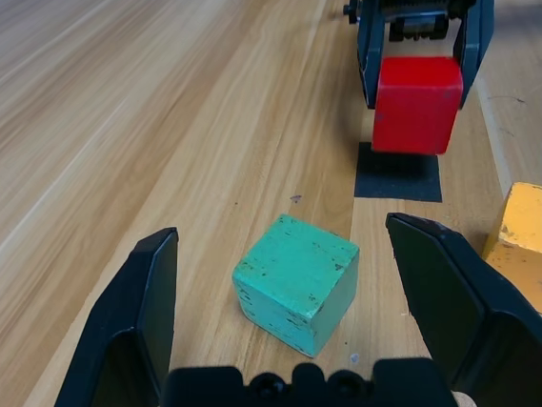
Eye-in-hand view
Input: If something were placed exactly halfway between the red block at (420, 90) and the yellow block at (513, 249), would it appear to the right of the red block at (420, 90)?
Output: yes
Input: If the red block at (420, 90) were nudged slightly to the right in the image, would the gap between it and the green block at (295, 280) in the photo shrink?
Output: no
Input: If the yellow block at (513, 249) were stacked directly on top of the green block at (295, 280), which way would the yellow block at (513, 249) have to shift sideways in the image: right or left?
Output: left
